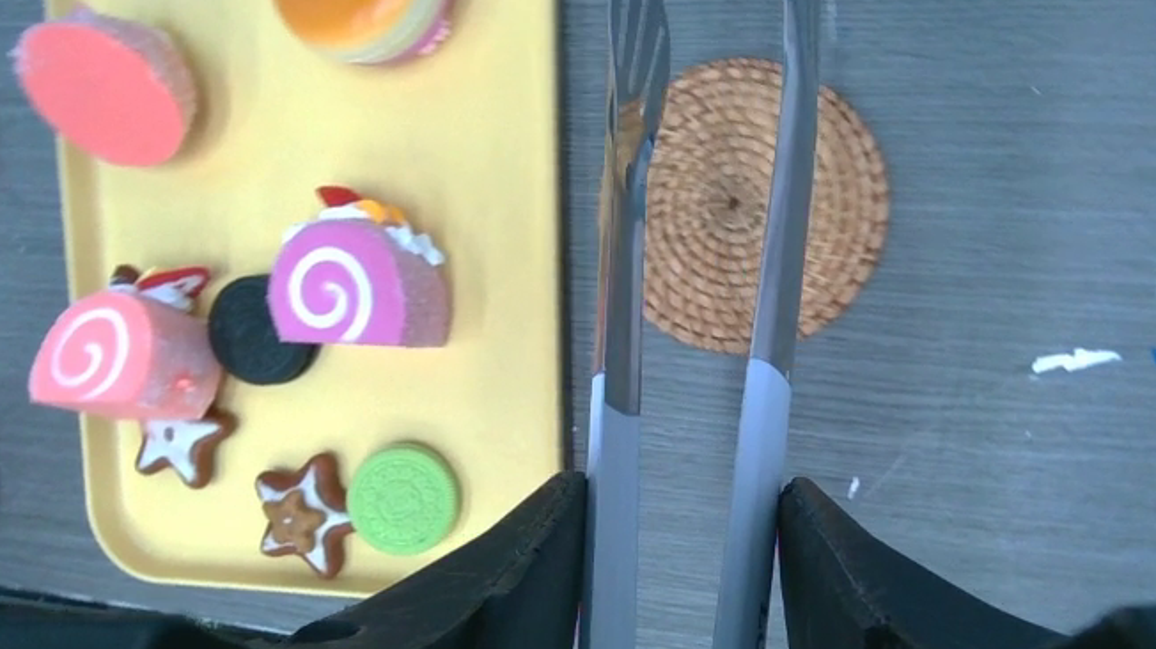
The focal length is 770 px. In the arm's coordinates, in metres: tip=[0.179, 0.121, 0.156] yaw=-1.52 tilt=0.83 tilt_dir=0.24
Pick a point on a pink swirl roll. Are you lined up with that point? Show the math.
Pink swirl roll: pixel (126, 366)
Spot straight below the gripper: (762, 427)
Gap right in the image ≈ -0.238 m
Gap up in the image ≈ 0.023 m
Image right, in the arm's axes = (cos(yaw), sin(yaw)) = (cos(-1.52), sin(-1.52)) = (0.051, -0.999)
Image up, in the arm's axes = (-sin(yaw), cos(yaw)) = (0.999, 0.051)
Move = gap right × image right + gap up × image up = -0.238 × (0.051, -0.999) + 0.023 × (0.999, 0.051) = (0.011, 0.239) m
New position = tip + move = (0.179, 0.121) + (0.011, 0.239) = (0.190, 0.360) m
Length of the move = √(0.011² + 0.239²) = 0.239 m
Lined up (within 0.02 m)? 0.239 ≥ 0.02, so no
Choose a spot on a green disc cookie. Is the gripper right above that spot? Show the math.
Green disc cookie: pixel (403, 490)
Spot straight below the gripper: (762, 427)
Gap right in the image ≈ -0.143 m
Gap up in the image ≈ -0.027 m
Image right, in the arm's axes = (cos(yaw), sin(yaw)) = (cos(-1.52), sin(-1.52)) = (0.051, -0.999)
Image up, in the arm's axes = (-sin(yaw), cos(yaw)) = (0.999, 0.051)
Move = gap right × image right + gap up × image up = -0.143 × (0.051, -0.999) + (-0.027) × (0.999, 0.051) = (-0.034, 0.141) m
New position = tip + move = (0.179, 0.121) + (-0.034, 0.141) = (0.145, 0.262) m
Length of the move = √((-0.034)² + 0.141²) = 0.145 m
Lined up (within 0.02 m)? 0.145 ≥ 0.02, so no
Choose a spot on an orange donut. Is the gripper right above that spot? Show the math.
Orange donut: pixel (367, 11)
Spot straight below the gripper: (762, 427)
Gap right in the image ≈ -0.136 m
Gap up in the image ≈ 0.149 m
Image right, in the arm's axes = (cos(yaw), sin(yaw)) = (cos(-1.52), sin(-1.52)) = (0.051, -0.999)
Image up, in the arm's axes = (-sin(yaw), cos(yaw)) = (0.999, 0.051)
Move = gap right × image right + gap up × image up = -0.136 × (0.051, -0.999) + 0.149 × (0.999, 0.051) = (0.142, 0.143) m
New position = tip + move = (0.179, 0.121) + (0.142, 0.143) = (0.321, 0.264) m
Length of the move = √(0.142² + 0.143²) = 0.202 m
Lined up (within 0.02 m)? 0.202 ≥ 0.02, so no
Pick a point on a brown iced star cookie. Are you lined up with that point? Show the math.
Brown iced star cookie: pixel (298, 493)
Spot straight below the gripper: (762, 427)
Gap right in the image ≈ -0.188 m
Gap up in the image ≈ -0.030 m
Image right, in the arm's axes = (cos(yaw), sin(yaw)) = (cos(-1.52), sin(-1.52)) = (0.051, -0.999)
Image up, in the arm's axes = (-sin(yaw), cos(yaw)) = (0.999, 0.051)
Move = gap right × image right + gap up × image up = -0.188 × (0.051, -0.999) + (-0.030) × (0.999, 0.051) = (-0.040, 0.186) m
New position = tip + move = (0.179, 0.121) + (-0.040, 0.186) = (0.139, 0.307) m
Length of the move = √((-0.040)² + 0.186²) = 0.190 m
Lined up (within 0.02 m)? 0.190 ≥ 0.02, so no
